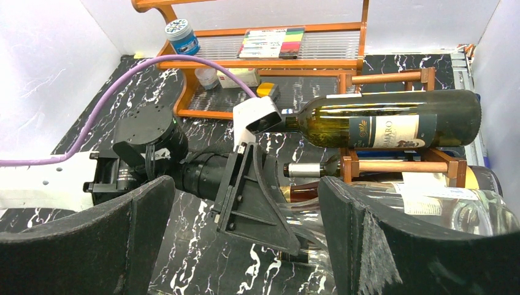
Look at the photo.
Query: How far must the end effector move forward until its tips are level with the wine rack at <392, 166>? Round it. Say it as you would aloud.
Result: ten centimetres
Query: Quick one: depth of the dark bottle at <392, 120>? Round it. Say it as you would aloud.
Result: thirty-three centimetres
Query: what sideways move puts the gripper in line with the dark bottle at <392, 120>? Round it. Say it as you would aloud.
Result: seventeen centimetres to the right
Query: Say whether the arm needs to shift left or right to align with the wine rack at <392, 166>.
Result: right
